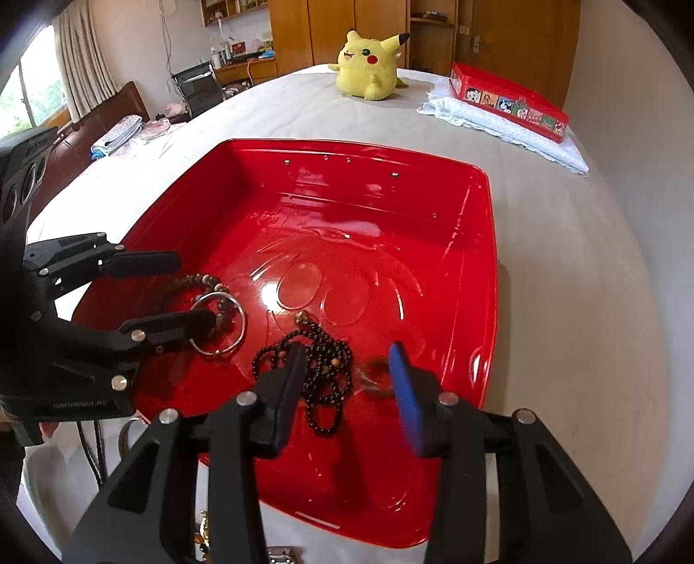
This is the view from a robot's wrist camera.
- How far is the spot at pixel (476, 216) from the spot at pixel (439, 190)?
[A] 40 mm
[B] 12 mm
[C] 22 mm
[D] 71 mm
- [A]
- Quick one: the spot at pixel (439, 190) nearer the lens than the spot at pixel (162, 103)?
[A] No
[B] Yes
- [B]
- Work out how much farther the spot at pixel (395, 202) lies from the camera than the spot at pixel (476, 216) does.
[A] 119 mm
[B] 30 mm
[C] 47 mm
[D] 75 mm
- [C]
